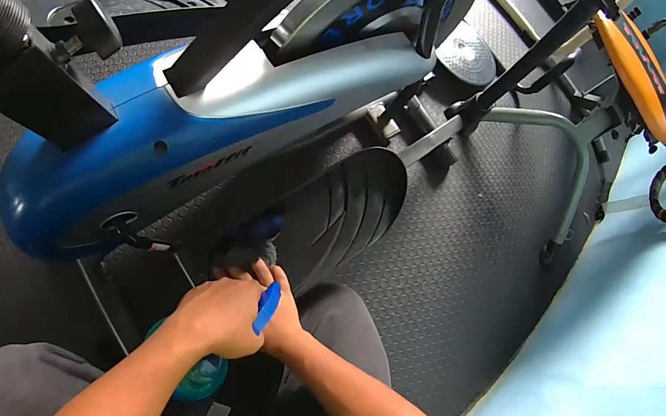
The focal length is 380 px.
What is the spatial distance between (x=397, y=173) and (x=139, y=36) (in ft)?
1.448

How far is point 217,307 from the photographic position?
312 millimetres

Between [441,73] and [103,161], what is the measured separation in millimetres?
875

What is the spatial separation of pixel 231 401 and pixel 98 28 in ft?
1.885

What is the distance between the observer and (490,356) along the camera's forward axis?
843 mm

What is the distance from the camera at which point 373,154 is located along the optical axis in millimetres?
611

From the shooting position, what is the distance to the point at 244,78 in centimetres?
36.9

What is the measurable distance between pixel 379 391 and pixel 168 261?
0.445 m

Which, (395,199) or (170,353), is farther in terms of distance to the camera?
(395,199)

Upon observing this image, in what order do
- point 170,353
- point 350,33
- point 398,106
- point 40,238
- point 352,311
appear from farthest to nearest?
point 398,106 > point 352,311 > point 350,33 > point 40,238 > point 170,353

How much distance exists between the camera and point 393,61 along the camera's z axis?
0.500m

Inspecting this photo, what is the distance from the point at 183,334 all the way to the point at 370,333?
37.0 centimetres

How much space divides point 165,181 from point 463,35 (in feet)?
3.251

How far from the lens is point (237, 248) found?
1.722ft

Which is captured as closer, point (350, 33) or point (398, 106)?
point (350, 33)

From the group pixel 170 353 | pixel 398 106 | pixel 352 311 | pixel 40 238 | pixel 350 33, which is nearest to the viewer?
pixel 170 353

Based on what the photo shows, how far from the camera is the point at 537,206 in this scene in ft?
3.243

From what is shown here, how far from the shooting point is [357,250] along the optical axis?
1.960 ft

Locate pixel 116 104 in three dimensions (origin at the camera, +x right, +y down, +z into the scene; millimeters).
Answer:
(-204, -102, 308)

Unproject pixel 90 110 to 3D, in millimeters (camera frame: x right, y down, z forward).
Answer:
(-206, -87, 269)

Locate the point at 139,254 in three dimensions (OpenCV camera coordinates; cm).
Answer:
(-34.6, 8.7, 61.3)

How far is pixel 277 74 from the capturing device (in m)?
0.393

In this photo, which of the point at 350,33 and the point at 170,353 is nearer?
the point at 170,353
